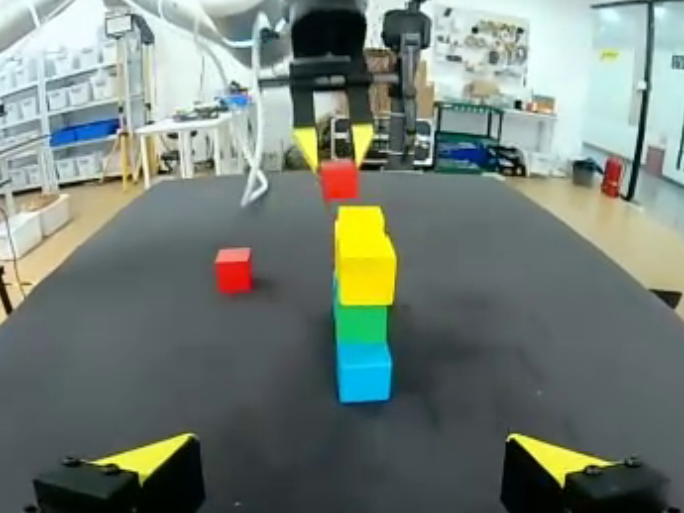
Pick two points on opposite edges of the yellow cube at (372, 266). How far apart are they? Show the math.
Real span ≈ 3.0 cm
Edge pixels: (338, 266), (395, 266)
Span in the image = 395 - 338 = 57 px
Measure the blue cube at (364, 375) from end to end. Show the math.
Real span ≈ 3.5 cm
Edge pixels: (364, 343), (364, 401)
Span in the image = 401 - 343 = 58 px
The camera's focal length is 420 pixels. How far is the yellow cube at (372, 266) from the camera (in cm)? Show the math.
Depth = focal length × real span / span in the image = 420 × 3.0 / 57 = 22.1 cm
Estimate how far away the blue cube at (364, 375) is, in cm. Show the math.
Depth = focal length × real span / span in the image = 420 × 3.5 / 58 = 25.3 cm
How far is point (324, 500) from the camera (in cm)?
18.6
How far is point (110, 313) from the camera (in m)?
0.322
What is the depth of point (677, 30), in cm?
260.1
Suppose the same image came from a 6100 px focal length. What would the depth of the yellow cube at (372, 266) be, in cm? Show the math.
Depth = focal length × real span / span in the image = 6100 × 3.0 / 57 = 321.1 cm
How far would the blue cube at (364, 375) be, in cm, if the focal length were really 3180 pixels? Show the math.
Depth = focal length × real span / span in the image = 3180 × 3.5 / 58 = 191.9 cm
